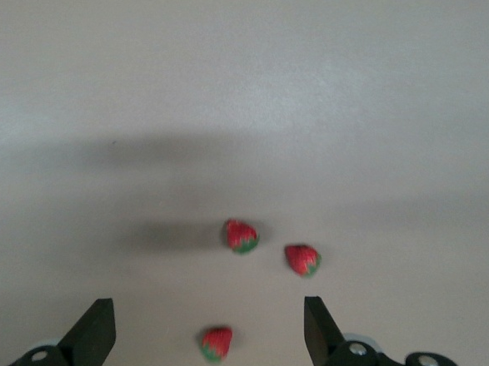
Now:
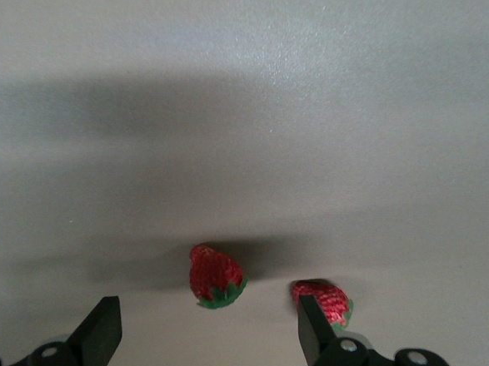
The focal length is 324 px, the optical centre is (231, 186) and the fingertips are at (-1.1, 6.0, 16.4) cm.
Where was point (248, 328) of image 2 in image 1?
[259, 275]
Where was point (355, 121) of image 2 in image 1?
[320, 151]
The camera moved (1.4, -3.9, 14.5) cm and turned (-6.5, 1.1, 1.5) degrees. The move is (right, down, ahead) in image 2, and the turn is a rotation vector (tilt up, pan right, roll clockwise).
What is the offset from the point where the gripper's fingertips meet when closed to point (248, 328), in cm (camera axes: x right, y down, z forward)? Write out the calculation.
Same point in image 1: (259, 275)
Lens distortion: small
With the camera's turn undone = (259, 275) rotated by (6.5, -1.1, -1.5) degrees = (254, 236)
Parallax in y = 236 - 328 = -92 px
Pixels from centre = 236 - 186 = 50 px
Depth = (focal length * move down - pixels from centre * move ahead) / parallax = (324 * (-3.9) - 50 * 14.5) / (-92) = (-1263.6 - 725) / (-92) = -1988.6 / (-92) = 21.6 cm
Right of the camera = (x - centre x) * depth / focal length = (248 - 231) * 21.6 / 324 = 1.1 cm
Down from the camera = (y - centre y) * depth / focal length = (328 - 186) * 21.6 / 324 = 9.5 cm
From the fingertips = (right, down, depth) - fingertips = (1.1, 9.5, 21.6) - (-1.1, 6.0, 16.4) = (2.2, 3.5, 5.2) cm
If I closed now, would that point be between the fingertips? no
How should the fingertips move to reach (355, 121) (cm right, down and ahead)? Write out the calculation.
Same point in image 1: (320, 151)
Lens distortion: small
With the camera's turn undone = (320, 151) rotated by (6.5, -1.1, -1.5) degrees = (314, 111)
Parallax in x = 314 - 355 = -41 px
Pixels from centre = 314 - 231 = 83 px
Depth = (focal length * move right - pixels from centre * move ahead) / parallax = (324 * 1.4 - 83 * 14.5) / (-41) = (453.6 - 1203.5) / (-41) = -749.9 / (-41) = 18.3 cm
Right of the camera = (x - centre x) * depth / focal length = (355 - 231) * 18.3 / 324 = 7.0 cm
Down from the camera = (y - centre y) * depth / focal length = (121 - 186) * 18.3 / 324 = -3.7 cm
From the fingertips = (right, down, depth) - fingertips = (7.0, -3.7, 18.3) - (-1.1, 6.0, 16.4) = (8.1, -9.7, 1.9) cm
If I closed now, would that point be between the fingertips? no
